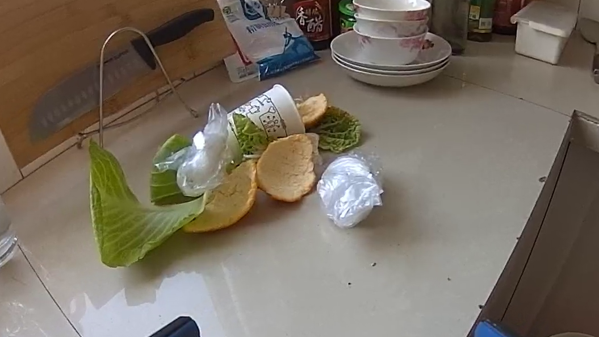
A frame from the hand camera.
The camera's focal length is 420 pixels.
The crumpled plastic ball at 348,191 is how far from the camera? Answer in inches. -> roughly 13.7 in
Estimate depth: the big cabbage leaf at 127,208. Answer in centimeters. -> roughly 37.0 cm
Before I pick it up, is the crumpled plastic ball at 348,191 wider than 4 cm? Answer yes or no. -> yes
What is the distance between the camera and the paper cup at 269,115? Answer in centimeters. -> roughly 42.2 cm
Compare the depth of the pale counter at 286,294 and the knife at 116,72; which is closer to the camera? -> the pale counter
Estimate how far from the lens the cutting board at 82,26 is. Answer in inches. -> roughly 16.0 in
